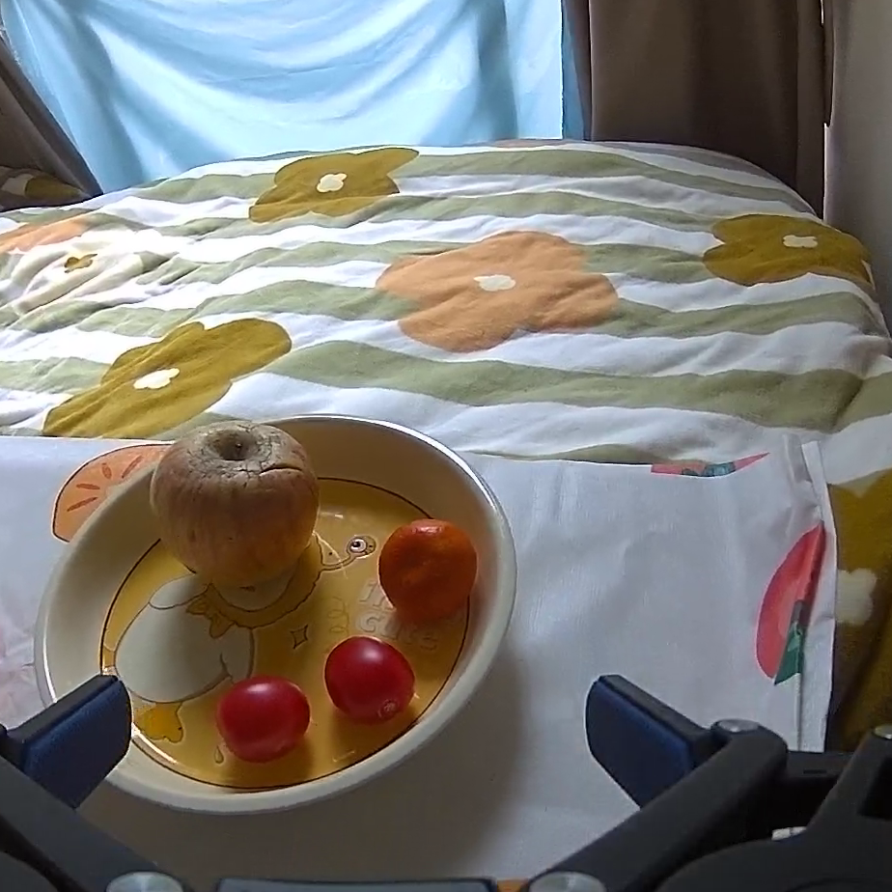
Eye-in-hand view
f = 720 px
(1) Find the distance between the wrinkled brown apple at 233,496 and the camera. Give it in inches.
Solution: 10.8in, roughly.
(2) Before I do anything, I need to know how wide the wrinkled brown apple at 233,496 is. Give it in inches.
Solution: About 2.6in, judging by the image.
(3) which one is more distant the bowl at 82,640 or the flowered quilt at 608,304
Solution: The flowered quilt is further away.
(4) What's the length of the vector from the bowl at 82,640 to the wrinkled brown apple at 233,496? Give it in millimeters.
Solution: The distance is about 99mm.
